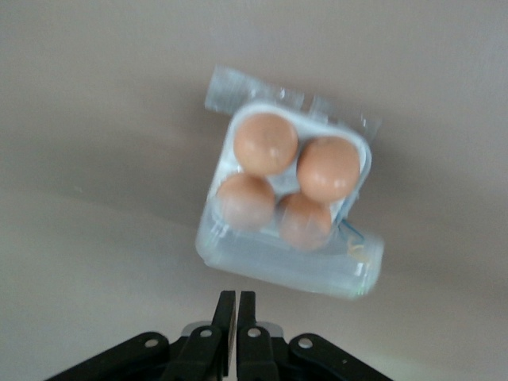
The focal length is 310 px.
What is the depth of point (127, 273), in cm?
31.2
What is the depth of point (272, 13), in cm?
19.9
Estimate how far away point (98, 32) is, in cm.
20.5
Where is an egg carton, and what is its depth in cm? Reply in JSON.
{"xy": [276, 270], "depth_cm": 27.2}
